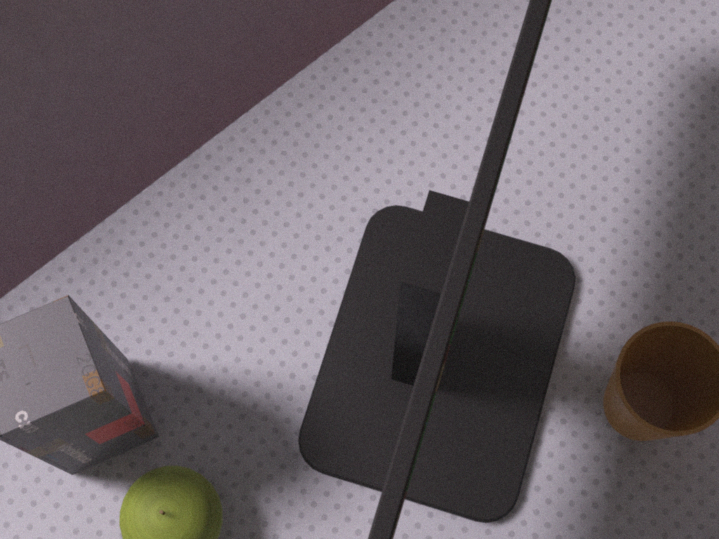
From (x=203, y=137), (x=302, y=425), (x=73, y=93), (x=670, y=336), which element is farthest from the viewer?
(x=203, y=137)

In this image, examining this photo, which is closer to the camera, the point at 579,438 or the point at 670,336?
the point at 670,336

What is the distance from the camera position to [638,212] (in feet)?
3.084

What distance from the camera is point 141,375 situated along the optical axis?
90.5cm

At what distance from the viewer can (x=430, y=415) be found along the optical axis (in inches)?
34.81

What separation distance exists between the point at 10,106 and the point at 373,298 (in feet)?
1.561

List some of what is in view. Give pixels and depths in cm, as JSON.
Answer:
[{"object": "monitor", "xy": [481, 356], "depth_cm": 89.7}]

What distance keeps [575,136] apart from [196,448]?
39.2cm

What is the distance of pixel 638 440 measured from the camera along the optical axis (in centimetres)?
88.3

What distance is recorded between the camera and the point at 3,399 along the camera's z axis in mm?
708

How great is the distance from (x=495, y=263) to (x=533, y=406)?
11.6 centimetres

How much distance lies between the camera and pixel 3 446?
0.890 meters

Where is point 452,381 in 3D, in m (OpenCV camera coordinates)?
(0.071, 0.085, 0.892)

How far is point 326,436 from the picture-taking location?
880mm

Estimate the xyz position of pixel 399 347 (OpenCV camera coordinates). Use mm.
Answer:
(27, 52, 782)

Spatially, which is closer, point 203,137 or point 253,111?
point 253,111

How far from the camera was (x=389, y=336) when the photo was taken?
902mm

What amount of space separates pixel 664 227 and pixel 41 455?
50.5cm
